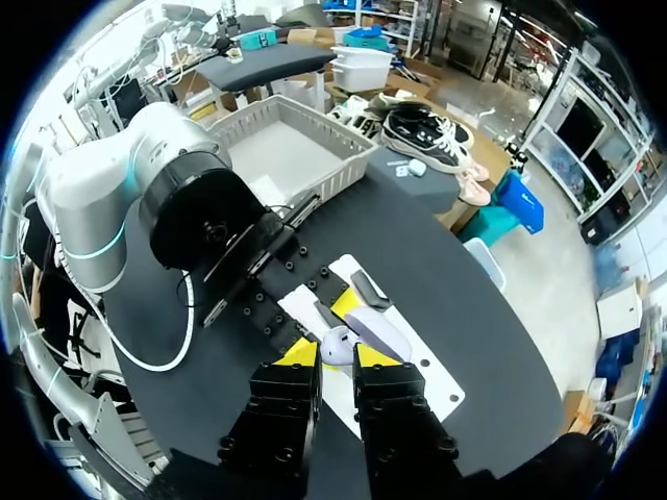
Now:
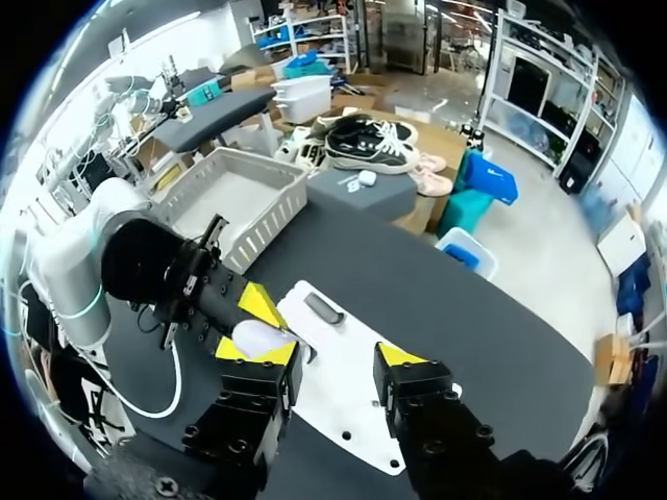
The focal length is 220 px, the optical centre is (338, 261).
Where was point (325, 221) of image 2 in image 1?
[378, 199]
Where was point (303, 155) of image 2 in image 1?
[356, 125]
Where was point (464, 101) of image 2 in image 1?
[511, 117]
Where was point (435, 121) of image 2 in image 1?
[481, 128]
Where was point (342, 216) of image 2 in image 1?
[396, 200]
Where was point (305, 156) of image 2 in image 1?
[358, 127]
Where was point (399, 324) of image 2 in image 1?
[430, 320]
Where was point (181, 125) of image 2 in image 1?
[230, 65]
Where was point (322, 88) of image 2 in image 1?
[382, 64]
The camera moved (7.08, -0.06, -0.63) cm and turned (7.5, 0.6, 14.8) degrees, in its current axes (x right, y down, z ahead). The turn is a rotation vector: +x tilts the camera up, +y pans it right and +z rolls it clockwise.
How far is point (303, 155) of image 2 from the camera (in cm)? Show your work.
Match in image 1: (356, 125)
Lens distortion: too large to triangulate
Depth ≈ 76.4 cm
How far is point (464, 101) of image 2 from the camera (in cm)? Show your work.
Match in image 1: (511, 117)
Lens distortion: too large to triangulate
Depth ≈ 241.3 cm
